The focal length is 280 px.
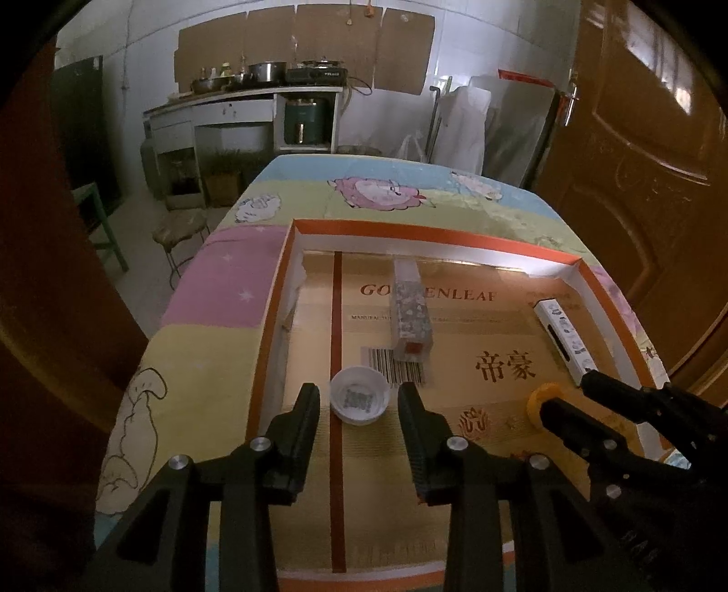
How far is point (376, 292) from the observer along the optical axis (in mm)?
203

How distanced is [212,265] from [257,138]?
171.3 centimetres

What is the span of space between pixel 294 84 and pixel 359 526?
1.617 m

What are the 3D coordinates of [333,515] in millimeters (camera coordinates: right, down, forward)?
(-13, 93, 107)

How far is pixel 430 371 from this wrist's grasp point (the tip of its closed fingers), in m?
0.053

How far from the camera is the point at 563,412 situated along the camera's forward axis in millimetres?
108

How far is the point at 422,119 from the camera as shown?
1.529m

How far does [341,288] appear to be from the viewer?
0.203 metres

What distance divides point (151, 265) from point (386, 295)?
4.837 feet

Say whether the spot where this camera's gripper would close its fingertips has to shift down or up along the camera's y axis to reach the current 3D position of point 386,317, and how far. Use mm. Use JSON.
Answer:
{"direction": "up", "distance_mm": 35}

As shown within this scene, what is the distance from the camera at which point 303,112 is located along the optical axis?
3.972ft

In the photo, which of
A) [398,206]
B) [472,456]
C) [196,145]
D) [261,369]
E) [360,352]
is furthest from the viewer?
[196,145]

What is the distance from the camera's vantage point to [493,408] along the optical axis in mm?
149

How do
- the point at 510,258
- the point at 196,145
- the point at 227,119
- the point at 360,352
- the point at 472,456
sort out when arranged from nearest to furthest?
the point at 472,456, the point at 360,352, the point at 510,258, the point at 227,119, the point at 196,145

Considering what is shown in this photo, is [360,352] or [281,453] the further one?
[360,352]

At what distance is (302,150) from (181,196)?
0.899m

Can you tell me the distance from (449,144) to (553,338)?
131.0 cm

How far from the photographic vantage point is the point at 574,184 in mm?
634

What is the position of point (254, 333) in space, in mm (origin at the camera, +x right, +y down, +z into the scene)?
(-68, 10, 170)

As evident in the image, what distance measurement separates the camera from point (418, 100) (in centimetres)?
143.9

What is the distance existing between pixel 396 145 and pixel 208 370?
198.9cm

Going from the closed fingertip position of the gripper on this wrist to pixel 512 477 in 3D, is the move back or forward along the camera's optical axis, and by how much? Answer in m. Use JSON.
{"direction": "back", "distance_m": 0.065}

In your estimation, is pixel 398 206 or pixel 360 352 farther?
pixel 398 206

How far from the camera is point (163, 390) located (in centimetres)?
13.2

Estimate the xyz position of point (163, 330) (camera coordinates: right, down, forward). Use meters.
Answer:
(-0.138, 0.008, 0.160)

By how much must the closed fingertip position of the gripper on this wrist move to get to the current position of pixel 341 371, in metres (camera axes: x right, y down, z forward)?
(-0.010, -0.007, 0.012)

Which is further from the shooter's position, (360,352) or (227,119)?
(227,119)
